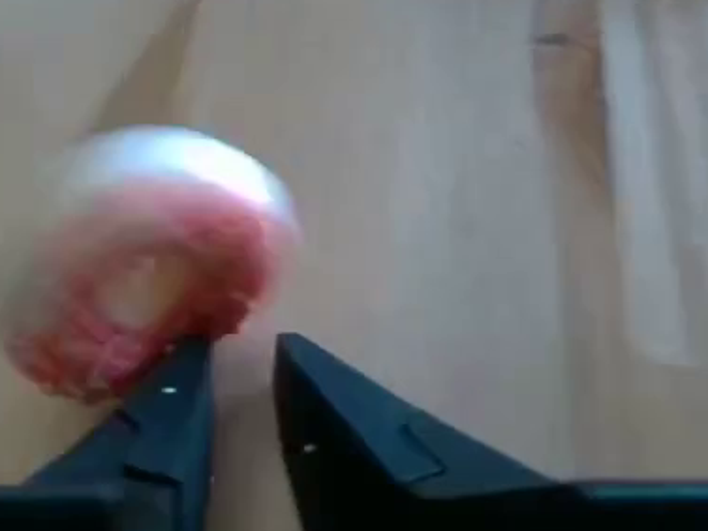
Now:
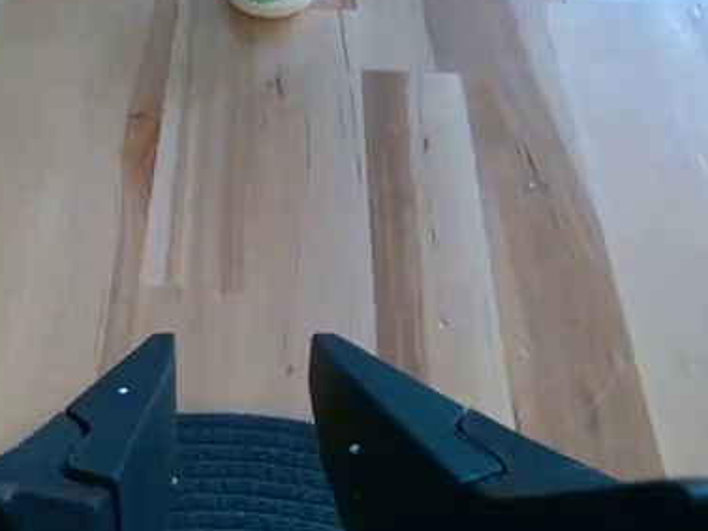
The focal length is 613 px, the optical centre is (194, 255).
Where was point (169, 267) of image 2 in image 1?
[697, 324]
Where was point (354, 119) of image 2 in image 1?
out of view
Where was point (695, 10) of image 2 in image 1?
out of view
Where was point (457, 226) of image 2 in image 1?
out of view
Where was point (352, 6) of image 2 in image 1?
out of view
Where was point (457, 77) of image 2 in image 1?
out of view
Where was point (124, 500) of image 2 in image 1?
on the gripper
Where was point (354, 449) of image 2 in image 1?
on the gripper
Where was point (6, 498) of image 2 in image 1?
on the gripper
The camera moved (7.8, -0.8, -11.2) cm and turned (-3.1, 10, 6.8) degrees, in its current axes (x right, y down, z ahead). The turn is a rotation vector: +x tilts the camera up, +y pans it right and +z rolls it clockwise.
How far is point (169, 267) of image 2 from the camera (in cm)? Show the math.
Same point in image 1: (697, 324)
Lens distortion: small
Without the rotation = (697, 324) rotated by (3.1, -10, -6.8) degrees = (540, 238)
Shift in x = 540 − 169 = 371 px
Pixels from centre = 540 − 194 = 346 px
Depth = (focal length × move right − pixels from centre × move ahead) / shift = (613 × 7.8 − 346 × (-11.2)) / 371 = (4781.4 − (-3875.2)) / 371 = 8656.6 / 371 = 23.3 cm
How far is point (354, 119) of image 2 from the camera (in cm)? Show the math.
Same point in image 1: out of view, so can't triangulate
Depth by eye ≈ 26.1 cm
